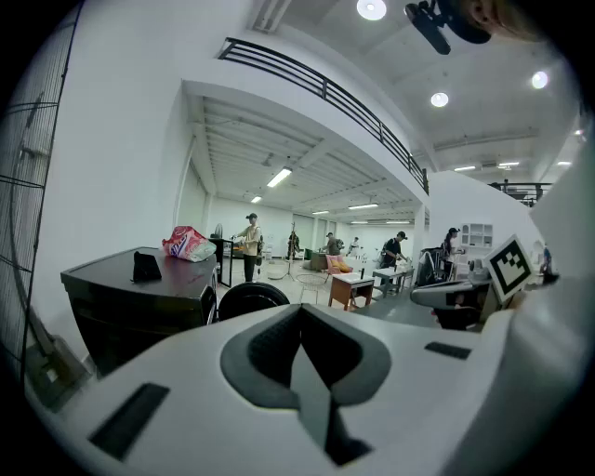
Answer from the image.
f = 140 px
Question: Calculate the distance from the point at (392, 148) to the point at (369, 174). Give it in m. Answer in JSON.
Answer: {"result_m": 0.87}

Question: How far do you reckon the point at (217, 168) is from the point at (240, 152)? Give it in m. Answer in JSON.
Answer: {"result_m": 1.24}

Question: Estimate the distance between the camera and the point at (369, 174). Give it in m. Answer in JSON.
Answer: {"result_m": 2.92}

Question: The point at (265, 290) is how far from the camera? Give it in m. Answer in JSON.
Answer: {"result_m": 0.83}

Question: Could you estimate how much farther the point at (392, 148) is from the camera than the point at (324, 150)? Give it in m. Answer in JSON.
Answer: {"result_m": 0.48}

Question: Range to the point at (217, 168)? Give it in m. Answer in JSON.
Answer: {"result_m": 3.29}

